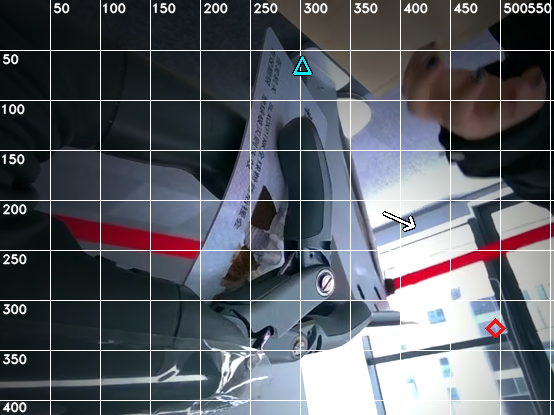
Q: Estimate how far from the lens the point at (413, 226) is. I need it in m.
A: 3.75 m
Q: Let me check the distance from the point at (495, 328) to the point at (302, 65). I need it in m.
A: 3.07 m
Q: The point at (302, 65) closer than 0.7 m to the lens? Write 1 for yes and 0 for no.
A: 0
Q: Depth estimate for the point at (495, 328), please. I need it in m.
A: 3.24 m
